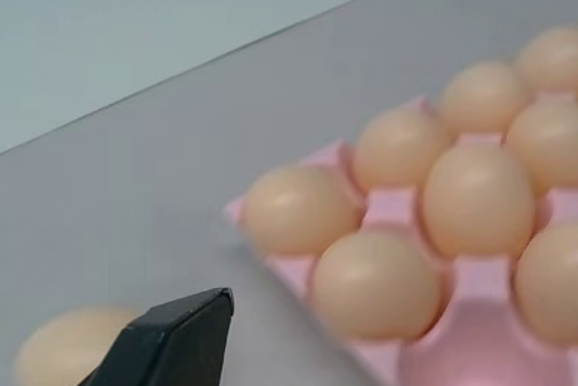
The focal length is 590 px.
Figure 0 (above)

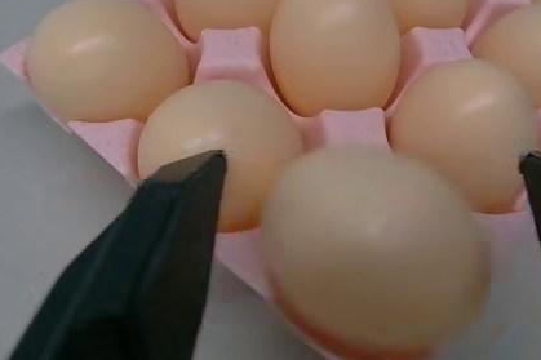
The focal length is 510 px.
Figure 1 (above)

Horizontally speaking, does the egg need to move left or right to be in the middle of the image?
left

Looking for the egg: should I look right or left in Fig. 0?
right

